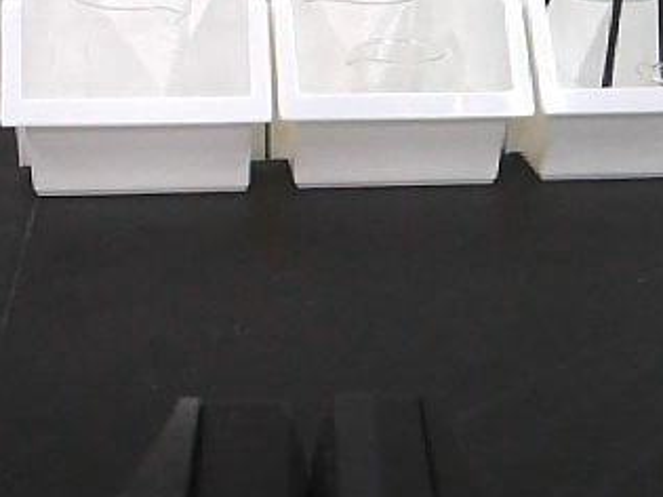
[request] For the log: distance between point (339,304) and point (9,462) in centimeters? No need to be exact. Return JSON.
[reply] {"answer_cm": 18}
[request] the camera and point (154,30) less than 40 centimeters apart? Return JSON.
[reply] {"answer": false}
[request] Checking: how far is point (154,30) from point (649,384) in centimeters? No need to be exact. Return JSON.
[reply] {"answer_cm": 46}
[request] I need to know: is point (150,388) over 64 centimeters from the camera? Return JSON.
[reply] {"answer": false}
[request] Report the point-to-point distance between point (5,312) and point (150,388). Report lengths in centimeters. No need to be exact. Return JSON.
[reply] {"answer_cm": 10}
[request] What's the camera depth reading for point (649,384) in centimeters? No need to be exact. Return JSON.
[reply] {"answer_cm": 46}
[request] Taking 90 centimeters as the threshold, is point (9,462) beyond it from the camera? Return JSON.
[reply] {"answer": false}
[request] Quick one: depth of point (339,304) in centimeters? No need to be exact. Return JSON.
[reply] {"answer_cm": 52}
